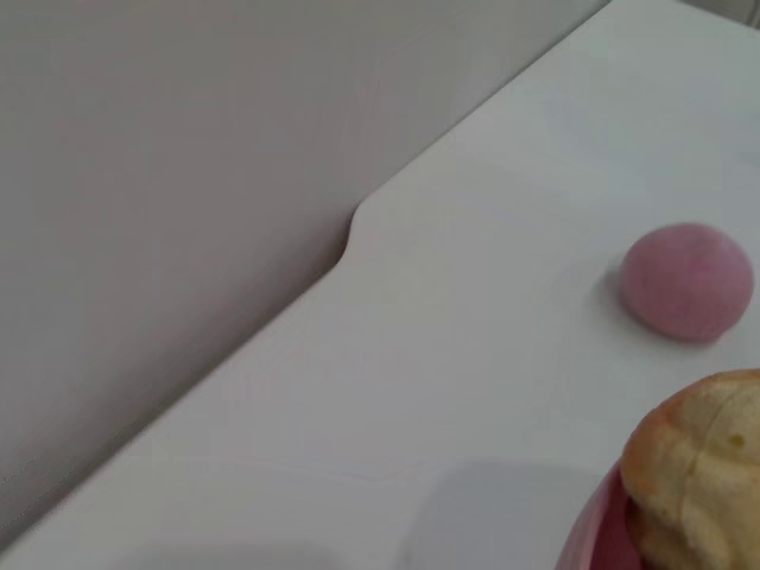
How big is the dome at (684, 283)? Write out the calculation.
Actual span ≈ 6.2 cm
Edge pixels: (653, 330), (720, 231)
Span in pixels = √((720 - 653)² + (330 - 231)²) = 120 px
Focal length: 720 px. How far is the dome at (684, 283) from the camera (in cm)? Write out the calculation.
Depth = focal length · actual span / span in pixels = 720 · 6.2 / 120 = 37.2 cm
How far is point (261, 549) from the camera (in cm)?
31.9
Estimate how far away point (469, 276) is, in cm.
42.5
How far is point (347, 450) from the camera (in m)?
0.35
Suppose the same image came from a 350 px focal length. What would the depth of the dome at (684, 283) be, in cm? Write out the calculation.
Depth = focal length · actual span / span in pixels = 350 · 6.2 / 120 = 18.1 cm
